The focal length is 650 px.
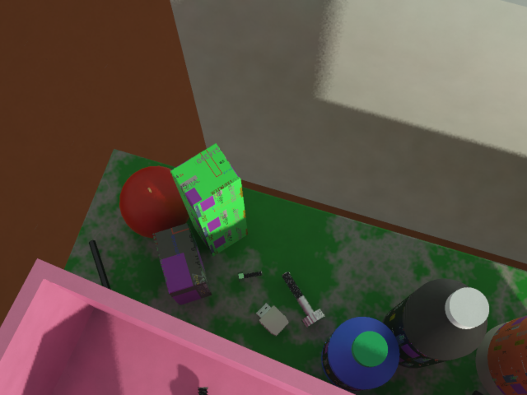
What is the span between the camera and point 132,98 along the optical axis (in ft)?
4.941

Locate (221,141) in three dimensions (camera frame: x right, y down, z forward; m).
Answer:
(-0.080, -0.107, 1.261)

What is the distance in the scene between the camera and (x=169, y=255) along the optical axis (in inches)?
25.35

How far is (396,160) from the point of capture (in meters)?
1.091

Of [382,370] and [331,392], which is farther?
[382,370]

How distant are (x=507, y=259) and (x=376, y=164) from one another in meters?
0.448

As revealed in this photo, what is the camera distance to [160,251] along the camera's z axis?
2.117 feet

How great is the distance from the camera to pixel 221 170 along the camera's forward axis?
555 millimetres

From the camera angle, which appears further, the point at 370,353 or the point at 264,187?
the point at 264,187

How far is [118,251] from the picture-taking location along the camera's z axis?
727mm

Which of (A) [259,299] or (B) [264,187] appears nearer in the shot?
(A) [259,299]

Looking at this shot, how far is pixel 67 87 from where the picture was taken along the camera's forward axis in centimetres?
151.6

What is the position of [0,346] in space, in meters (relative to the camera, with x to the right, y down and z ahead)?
(-0.214, 0.121, 0.530)

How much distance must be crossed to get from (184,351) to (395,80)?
0.438m

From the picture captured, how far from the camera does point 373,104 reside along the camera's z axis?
3.062ft

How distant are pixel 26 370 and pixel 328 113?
23.34 inches

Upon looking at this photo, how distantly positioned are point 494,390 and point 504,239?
2.230 feet
